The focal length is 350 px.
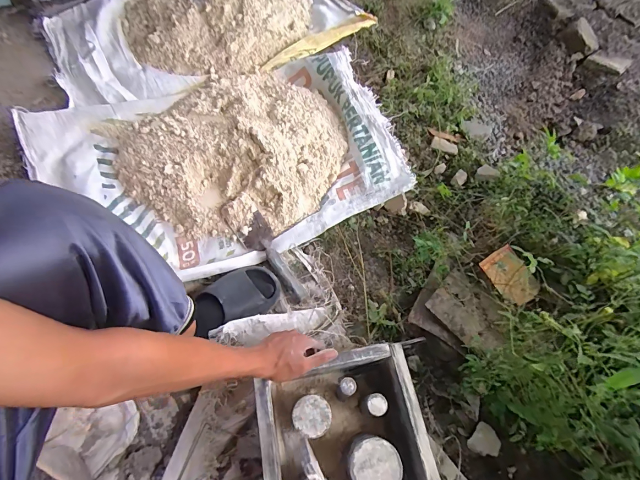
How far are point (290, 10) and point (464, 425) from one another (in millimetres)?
1155

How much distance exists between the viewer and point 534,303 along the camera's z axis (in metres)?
0.69

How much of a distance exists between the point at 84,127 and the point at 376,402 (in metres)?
0.86

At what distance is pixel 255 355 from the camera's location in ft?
1.65

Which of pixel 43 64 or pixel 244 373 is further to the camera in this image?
pixel 43 64

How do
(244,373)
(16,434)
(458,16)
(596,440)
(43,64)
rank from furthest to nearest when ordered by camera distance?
(458,16), (43,64), (596,440), (244,373), (16,434)

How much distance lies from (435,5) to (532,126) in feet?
1.63

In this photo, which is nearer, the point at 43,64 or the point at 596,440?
the point at 596,440

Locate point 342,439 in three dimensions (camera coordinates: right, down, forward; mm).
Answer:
(38, 334, 591)

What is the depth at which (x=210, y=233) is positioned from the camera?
2.545ft

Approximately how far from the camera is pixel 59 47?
0.91 m

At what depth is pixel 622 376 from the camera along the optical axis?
341 mm

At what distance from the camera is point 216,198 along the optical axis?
0.80 m

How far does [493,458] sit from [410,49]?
1.05 metres

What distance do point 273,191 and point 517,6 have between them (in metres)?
1.06

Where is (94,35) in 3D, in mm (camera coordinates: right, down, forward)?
(-590, -535, 924)

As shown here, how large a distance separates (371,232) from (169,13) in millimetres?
810

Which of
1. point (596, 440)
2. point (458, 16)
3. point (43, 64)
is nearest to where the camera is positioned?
point (596, 440)

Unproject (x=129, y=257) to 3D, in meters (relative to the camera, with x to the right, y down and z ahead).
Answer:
(-0.190, 0.018, 0.352)

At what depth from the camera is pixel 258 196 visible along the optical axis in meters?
0.80

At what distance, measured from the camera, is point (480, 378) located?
62.0 cm

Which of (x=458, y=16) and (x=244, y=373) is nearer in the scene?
(x=244, y=373)

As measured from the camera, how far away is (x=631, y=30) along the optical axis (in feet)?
3.63
